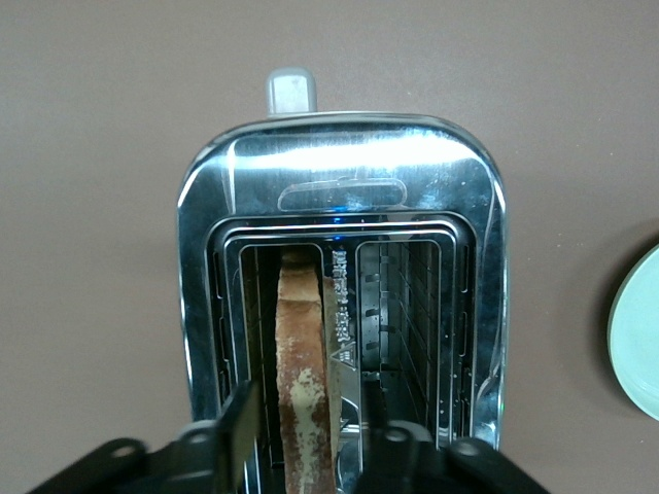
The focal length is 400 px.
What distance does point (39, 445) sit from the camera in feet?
1.337

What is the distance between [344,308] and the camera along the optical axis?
0.588 ft

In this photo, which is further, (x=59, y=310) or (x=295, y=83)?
(x=59, y=310)

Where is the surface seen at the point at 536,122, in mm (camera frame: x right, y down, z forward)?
(172, -108, 334)

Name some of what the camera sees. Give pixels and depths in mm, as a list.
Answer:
- toast (301, 381): 139 mm

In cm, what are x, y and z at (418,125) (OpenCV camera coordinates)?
(3.5, -5.2, 16.4)

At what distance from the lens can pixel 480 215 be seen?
6.68 inches

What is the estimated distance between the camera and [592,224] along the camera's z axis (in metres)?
0.348

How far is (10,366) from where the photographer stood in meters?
0.392

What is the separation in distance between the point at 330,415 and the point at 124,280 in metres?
0.303

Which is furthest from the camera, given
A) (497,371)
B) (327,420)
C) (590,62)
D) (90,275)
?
(90,275)

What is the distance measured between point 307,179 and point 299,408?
89mm

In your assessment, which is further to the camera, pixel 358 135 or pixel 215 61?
pixel 215 61

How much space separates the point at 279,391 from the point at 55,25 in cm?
37.2

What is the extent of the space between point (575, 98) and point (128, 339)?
1.492 feet

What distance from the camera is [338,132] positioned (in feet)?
0.542

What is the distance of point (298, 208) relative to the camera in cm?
16.9

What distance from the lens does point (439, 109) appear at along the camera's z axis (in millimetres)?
334
